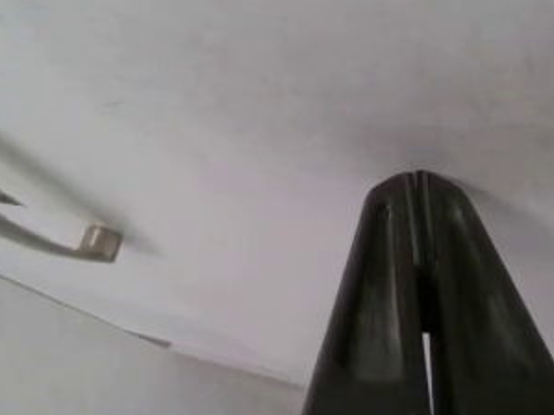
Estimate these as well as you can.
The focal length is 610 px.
What is the range offset of the spot at pixel column 223, row 375 behind the spot at pixel column 176, row 136 (cm)? Answer: 73.3
The spot at pixel column 30, row 380 vs the spot at pixel column 221, row 147, which is nearer the lens? Answer: spot at pixel column 221, row 147
Give me the range from the camera to the spot at pixel column 180, row 375. Give it in cm. Answer: 93.4
Let me know the depth of the spot at pixel column 221, row 386. Give it in cm. Answer: 91.2
What's the depth of the spot at pixel column 69, row 336 in this frame (cm)? Answer: 99.0
Not the pixel distance, the real one: how far is the spot at pixel column 69, row 336 from the spot at pixel column 221, row 147 (cm)? Answer: 89.5
